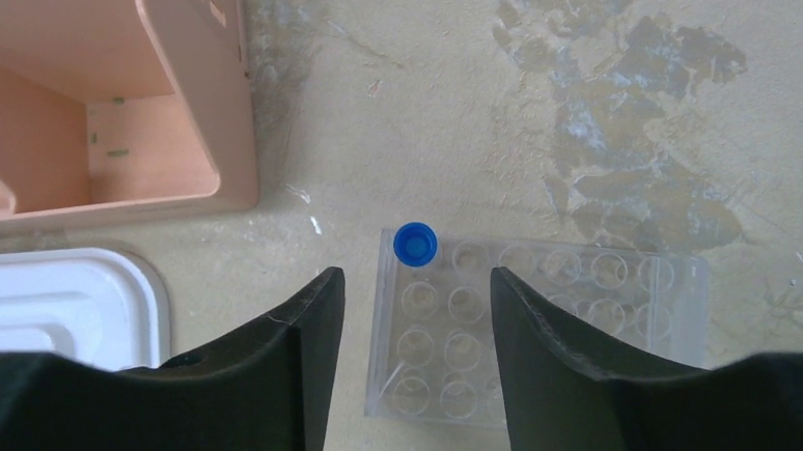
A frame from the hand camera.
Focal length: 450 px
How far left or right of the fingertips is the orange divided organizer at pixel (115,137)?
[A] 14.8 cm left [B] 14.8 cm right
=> [A] 14.8 cm left
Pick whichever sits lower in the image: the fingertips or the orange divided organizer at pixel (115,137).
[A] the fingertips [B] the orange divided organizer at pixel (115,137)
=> [A] the fingertips
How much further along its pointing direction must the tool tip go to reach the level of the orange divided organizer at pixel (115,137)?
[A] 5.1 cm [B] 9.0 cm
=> [B] 9.0 cm
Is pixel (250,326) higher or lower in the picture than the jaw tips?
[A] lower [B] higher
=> [A] lower
